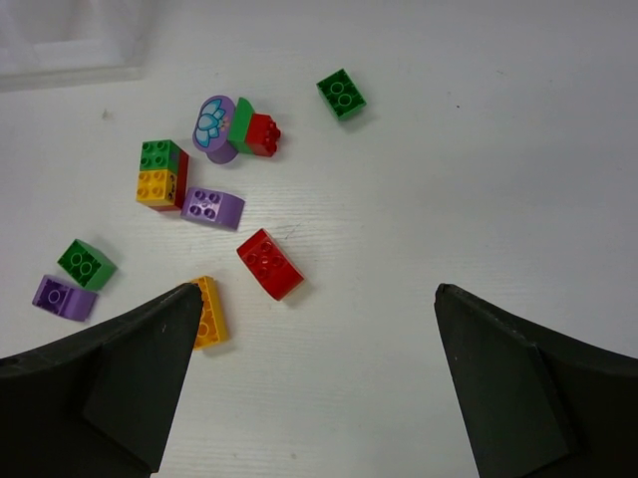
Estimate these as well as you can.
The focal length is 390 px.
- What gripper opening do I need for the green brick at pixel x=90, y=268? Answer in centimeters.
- Approximately 3.6 cm.
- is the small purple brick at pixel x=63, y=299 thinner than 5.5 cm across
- Yes.
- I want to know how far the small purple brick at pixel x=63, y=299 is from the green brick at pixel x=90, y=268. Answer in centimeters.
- Approximately 4.2 cm.
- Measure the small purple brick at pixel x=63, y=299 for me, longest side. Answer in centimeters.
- Approximately 5.7 cm.
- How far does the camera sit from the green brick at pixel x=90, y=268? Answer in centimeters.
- Approximately 39.6 cm.
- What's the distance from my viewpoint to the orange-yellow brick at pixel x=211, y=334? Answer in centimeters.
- Approximately 36.0 cm.
